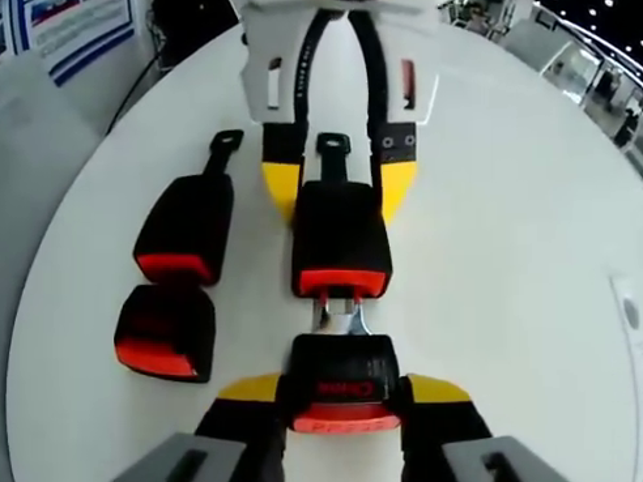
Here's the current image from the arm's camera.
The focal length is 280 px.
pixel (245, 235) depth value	174 millimeters
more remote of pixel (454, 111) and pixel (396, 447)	Pixel (454, 111)
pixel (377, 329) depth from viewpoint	143 millimeters
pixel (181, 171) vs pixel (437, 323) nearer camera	Pixel (437, 323)
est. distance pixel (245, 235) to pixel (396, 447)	153 millimeters
